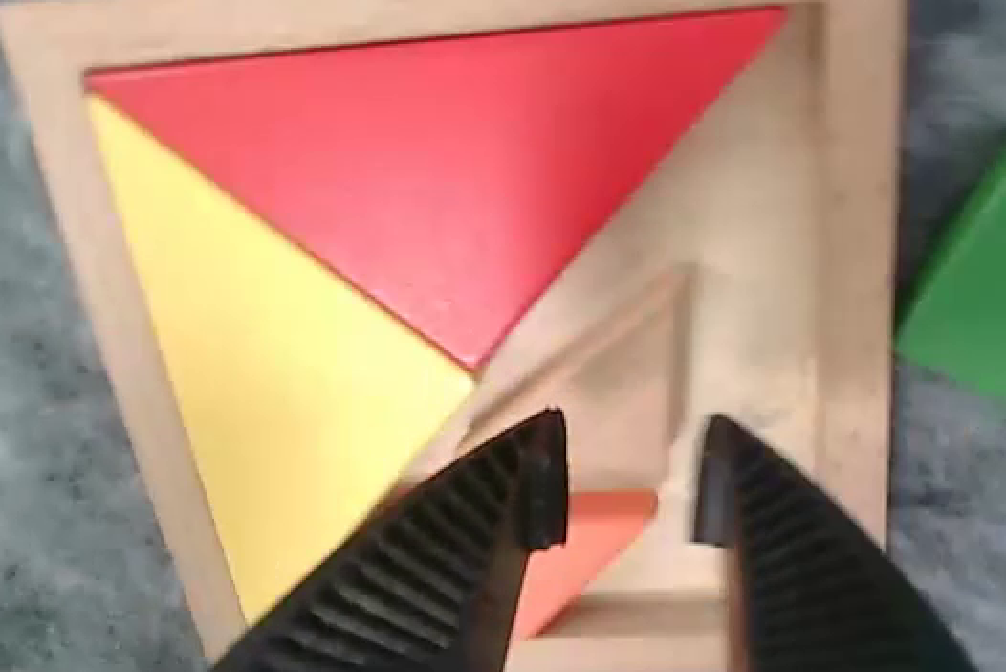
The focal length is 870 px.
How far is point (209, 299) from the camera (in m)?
0.137
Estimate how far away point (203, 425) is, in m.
0.147
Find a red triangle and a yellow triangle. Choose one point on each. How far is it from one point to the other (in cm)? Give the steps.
Red triangle: pixel (444, 171), depth ≈ 12.6 cm
Yellow triangle: pixel (308, 391), depth ≈ 14.2 cm
Gap in the image plane ≈ 4.2 cm
Depth gap = 14.2 − 12.6 = 1.6 cm
Total distance = √(gap in the image plane² + depth gap²) = √(4.2² + 1.6²) = 4.5 cm
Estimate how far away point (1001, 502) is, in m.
0.150
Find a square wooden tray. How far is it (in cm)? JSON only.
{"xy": [809, 117], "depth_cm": 12.4}
